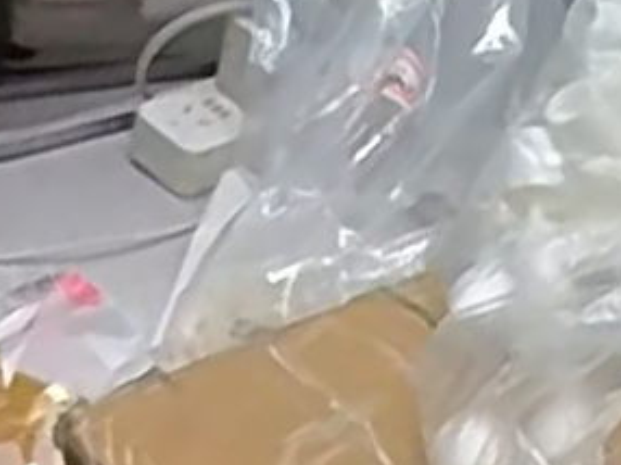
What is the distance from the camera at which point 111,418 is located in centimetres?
42.6

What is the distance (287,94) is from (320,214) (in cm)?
6.5

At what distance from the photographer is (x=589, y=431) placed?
34.6 cm

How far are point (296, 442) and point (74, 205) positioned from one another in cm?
36.5

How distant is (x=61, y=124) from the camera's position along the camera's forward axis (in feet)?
2.731

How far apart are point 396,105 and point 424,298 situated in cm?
18.7

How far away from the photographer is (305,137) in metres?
0.656

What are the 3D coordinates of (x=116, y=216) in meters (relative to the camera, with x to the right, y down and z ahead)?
(-0.098, -0.008, 0.759)

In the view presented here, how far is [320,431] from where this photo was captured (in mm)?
434

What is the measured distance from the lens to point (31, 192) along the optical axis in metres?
0.779

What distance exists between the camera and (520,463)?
0.353 meters

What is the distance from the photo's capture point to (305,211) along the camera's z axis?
2.037ft

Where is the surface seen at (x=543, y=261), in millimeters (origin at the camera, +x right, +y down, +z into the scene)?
(68, 9, 440)

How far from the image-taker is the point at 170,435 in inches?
16.76

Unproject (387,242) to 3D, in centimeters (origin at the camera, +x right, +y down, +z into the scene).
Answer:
(3.1, 0.4, 61.1)
